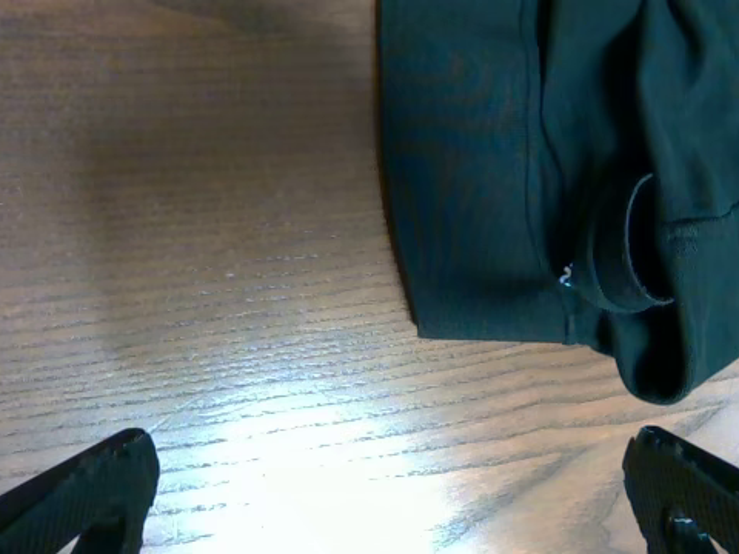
Along the camera's viewing axis, the spot at pixel x=394, y=291 is 8in out.
Along the camera's viewing axis, the spot at pixel x=168, y=467 is 7in out.
Along the camera's viewing axis, the spot at pixel x=333, y=363 is 7in out.
Along the camera's viewing axis, the spot at pixel x=498, y=373 is 8in out.
